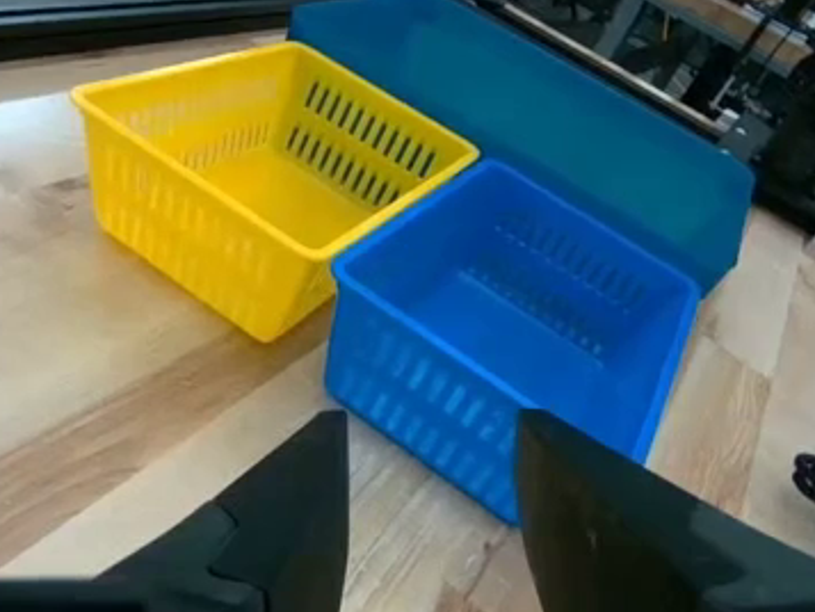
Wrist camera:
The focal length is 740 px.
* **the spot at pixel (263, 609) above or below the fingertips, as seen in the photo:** below
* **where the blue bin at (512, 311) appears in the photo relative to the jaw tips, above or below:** above
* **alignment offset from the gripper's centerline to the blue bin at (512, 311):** right by 0.056 metres, down by 0.064 metres
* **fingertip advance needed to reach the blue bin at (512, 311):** 0.241 metres
